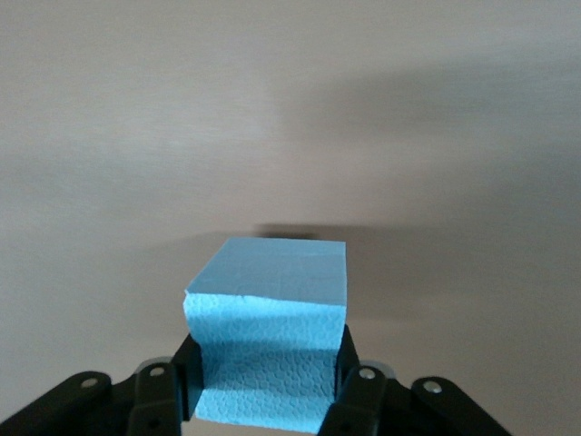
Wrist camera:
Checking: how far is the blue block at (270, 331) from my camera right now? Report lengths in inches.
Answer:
around 5.1 in
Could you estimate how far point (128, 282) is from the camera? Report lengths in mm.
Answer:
around 224 mm
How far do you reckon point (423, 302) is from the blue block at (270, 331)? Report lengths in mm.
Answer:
around 116 mm
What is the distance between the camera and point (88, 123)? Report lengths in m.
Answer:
around 0.198 m
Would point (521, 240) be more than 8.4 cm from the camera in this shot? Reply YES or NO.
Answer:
YES
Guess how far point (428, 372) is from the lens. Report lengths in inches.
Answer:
around 8.7 in
